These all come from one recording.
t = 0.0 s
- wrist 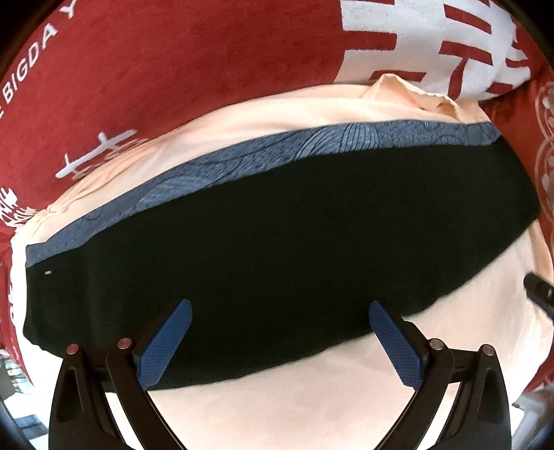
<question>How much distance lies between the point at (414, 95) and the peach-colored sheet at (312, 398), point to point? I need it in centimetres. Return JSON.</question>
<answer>{"answer_cm": 29}</answer>
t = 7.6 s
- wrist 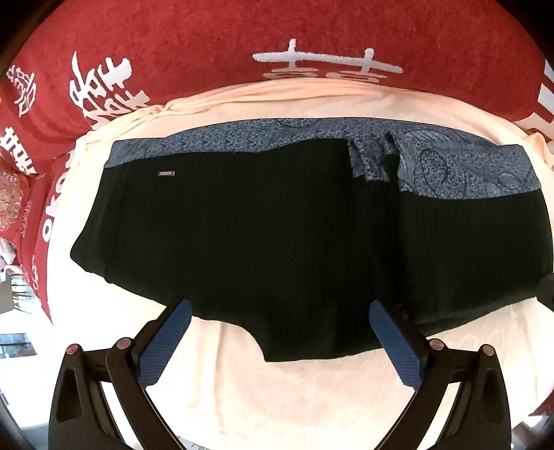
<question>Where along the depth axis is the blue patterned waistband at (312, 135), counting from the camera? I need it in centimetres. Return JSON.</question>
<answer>{"answer_cm": 17}</answer>
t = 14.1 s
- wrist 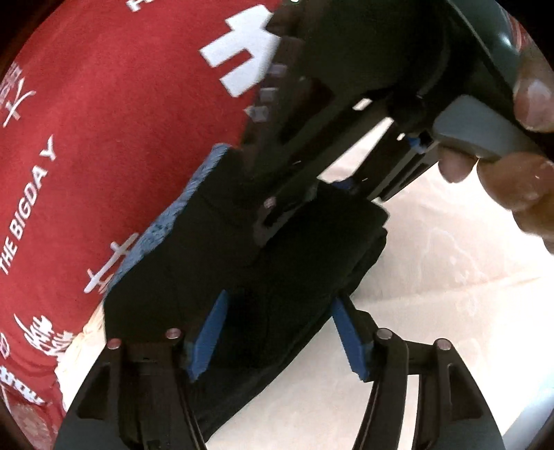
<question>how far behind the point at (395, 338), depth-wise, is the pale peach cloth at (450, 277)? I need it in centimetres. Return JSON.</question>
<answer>{"answer_cm": 5}</answer>
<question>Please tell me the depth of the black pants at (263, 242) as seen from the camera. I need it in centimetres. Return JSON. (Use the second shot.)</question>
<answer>{"answer_cm": 14}</answer>
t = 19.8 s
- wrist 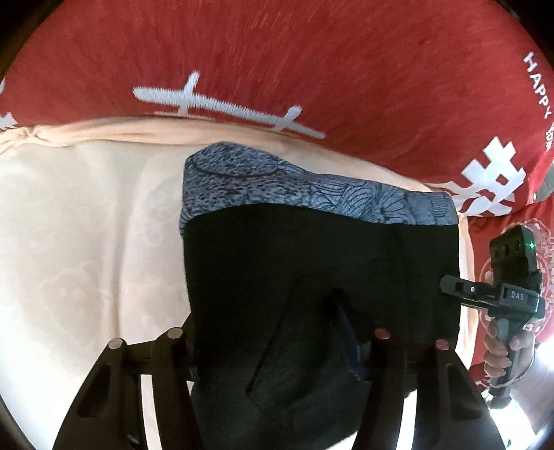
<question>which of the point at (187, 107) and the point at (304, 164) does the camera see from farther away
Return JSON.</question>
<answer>{"answer": "point at (304, 164)"}</answer>
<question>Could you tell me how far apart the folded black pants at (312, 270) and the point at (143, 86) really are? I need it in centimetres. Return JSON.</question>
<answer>{"answer_cm": 17}</answer>
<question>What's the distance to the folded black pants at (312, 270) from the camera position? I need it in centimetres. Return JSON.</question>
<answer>{"answer_cm": 13}</answer>
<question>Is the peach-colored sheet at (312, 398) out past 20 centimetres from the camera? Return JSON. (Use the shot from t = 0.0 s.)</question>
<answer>{"answer": false}</answer>
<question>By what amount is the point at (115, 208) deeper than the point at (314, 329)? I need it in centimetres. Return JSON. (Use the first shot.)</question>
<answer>{"answer_cm": 7}</answer>
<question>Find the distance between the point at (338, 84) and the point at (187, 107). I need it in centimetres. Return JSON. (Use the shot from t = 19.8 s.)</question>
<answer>{"answer_cm": 11}</answer>
